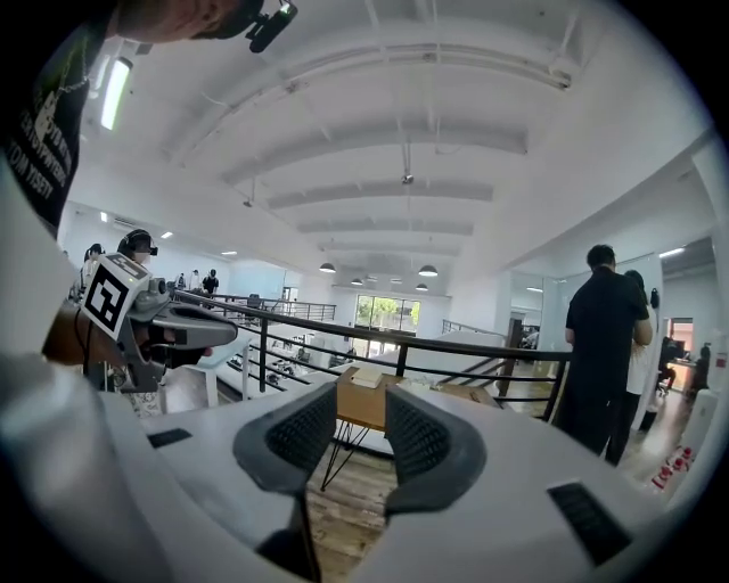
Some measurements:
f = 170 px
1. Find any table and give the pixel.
(359,409)
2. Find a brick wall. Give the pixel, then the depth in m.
I'd need a view that shows the brick wall, and this one doesn't.
